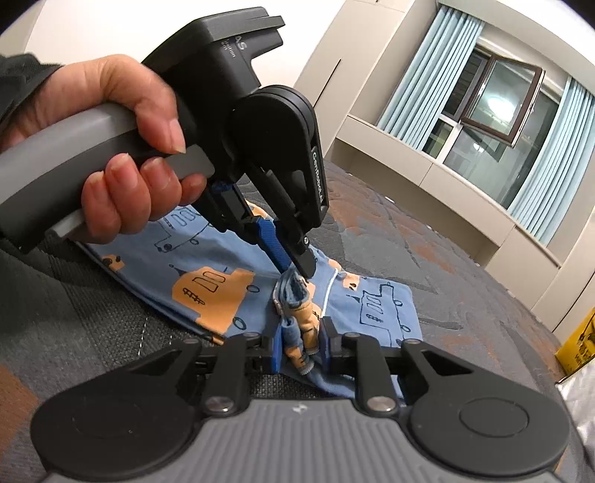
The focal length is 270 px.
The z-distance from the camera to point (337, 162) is 2.02 m.
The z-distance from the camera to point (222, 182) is 0.16 m.
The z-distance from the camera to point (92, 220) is 0.10 m.
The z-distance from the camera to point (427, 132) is 1.87 m.
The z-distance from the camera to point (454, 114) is 1.92 m.
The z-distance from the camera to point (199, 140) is 0.13 m.
